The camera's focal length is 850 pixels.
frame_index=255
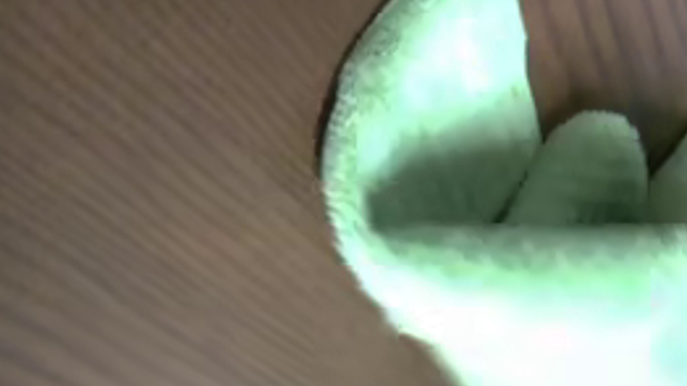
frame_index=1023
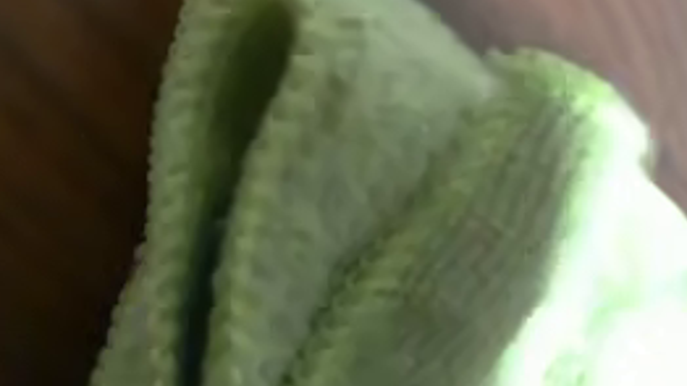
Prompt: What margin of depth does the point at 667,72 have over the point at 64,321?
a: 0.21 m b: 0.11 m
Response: b: 0.11 m

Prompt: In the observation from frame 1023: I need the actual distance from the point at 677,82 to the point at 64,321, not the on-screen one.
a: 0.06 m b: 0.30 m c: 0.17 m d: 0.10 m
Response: c: 0.17 m

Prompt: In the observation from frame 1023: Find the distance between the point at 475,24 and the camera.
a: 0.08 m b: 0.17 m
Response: b: 0.17 m

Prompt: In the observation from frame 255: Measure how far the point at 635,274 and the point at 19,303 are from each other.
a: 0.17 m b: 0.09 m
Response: a: 0.17 m

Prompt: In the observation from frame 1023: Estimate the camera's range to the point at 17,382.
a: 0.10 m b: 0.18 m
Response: a: 0.10 m

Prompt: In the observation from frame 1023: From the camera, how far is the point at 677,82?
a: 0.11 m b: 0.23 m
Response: b: 0.23 m

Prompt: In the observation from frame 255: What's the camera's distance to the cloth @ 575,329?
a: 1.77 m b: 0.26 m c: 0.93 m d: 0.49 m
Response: b: 0.26 m

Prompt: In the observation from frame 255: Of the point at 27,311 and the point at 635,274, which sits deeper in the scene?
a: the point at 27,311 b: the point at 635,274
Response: b: the point at 635,274

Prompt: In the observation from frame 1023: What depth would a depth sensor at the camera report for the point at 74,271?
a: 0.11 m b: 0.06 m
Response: a: 0.11 m

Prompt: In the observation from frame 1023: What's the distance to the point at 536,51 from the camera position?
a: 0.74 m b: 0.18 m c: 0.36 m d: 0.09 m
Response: b: 0.18 m

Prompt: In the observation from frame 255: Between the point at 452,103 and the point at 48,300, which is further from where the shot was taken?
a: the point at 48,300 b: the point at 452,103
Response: b: the point at 452,103

